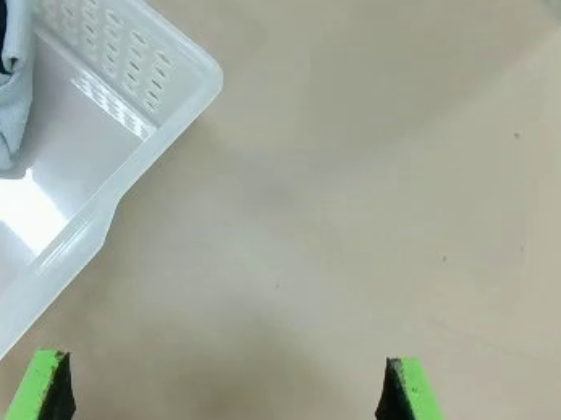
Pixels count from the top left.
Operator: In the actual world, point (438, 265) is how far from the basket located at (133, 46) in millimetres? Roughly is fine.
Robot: Roughly 183 millimeters.
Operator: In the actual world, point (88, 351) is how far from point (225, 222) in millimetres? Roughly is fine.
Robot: Roughly 85 millimeters.
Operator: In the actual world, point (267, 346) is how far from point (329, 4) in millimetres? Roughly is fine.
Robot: Roughly 176 millimeters.
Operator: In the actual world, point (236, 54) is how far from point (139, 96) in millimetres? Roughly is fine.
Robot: Roughly 59 millimeters.
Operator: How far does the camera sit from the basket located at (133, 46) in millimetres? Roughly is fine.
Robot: It's 206 millimeters away.
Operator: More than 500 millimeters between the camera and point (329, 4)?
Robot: no
